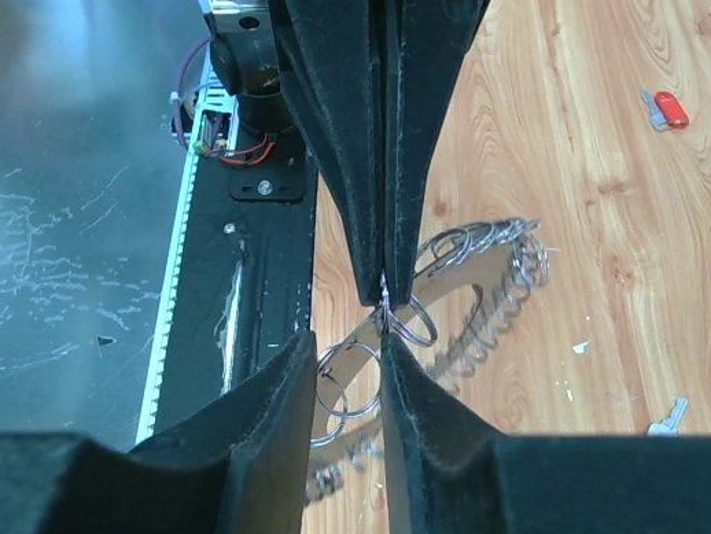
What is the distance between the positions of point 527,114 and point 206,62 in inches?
13.63

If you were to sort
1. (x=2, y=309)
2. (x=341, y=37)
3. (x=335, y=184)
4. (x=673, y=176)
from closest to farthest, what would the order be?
(x=341, y=37) → (x=335, y=184) → (x=2, y=309) → (x=673, y=176)

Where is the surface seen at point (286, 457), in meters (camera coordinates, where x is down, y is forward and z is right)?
(0.035, 0.097, -0.013)

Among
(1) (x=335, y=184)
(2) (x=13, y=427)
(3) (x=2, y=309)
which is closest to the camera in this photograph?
(1) (x=335, y=184)

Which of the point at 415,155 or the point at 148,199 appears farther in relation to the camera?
the point at 148,199

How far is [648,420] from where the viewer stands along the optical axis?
1.349 ft

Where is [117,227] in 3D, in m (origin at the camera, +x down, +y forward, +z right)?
(-0.037, 0.499, -0.220)

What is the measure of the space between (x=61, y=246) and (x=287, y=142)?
23.0cm

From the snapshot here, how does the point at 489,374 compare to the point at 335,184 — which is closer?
the point at 335,184

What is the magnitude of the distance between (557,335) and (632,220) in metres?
0.141

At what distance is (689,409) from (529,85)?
1.147 ft

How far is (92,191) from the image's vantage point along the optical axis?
0.516m

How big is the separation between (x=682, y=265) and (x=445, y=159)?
0.237 meters

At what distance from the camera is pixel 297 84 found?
16.2 cm

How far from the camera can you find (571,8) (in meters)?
0.609

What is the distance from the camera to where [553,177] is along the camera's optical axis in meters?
0.511

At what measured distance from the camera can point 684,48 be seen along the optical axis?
57.9cm

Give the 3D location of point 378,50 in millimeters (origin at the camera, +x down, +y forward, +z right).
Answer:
(-46, 114, 5)

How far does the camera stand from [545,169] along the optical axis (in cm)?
51.5

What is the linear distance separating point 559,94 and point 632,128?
0.081m

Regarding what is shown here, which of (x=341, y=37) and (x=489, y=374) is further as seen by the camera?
(x=489, y=374)

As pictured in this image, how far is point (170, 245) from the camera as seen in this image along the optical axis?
489 mm

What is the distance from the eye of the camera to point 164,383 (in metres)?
0.434
